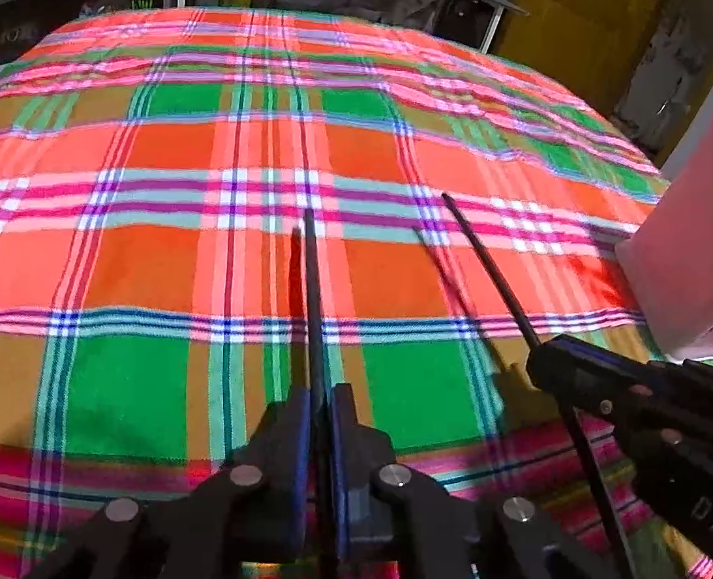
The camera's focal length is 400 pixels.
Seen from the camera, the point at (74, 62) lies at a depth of 0.231 m.
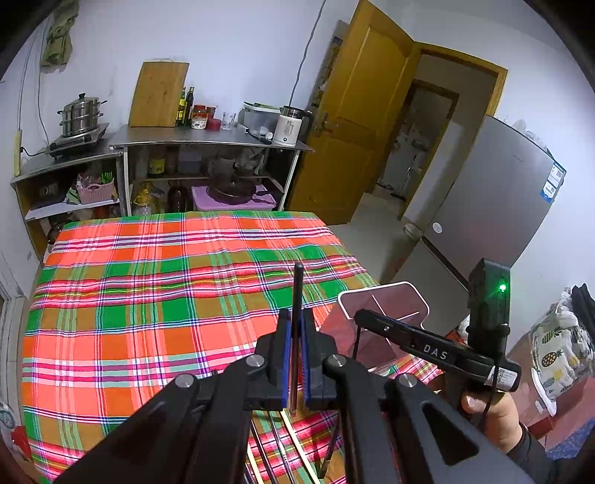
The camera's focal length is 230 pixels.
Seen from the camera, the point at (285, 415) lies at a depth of 0.253 m.
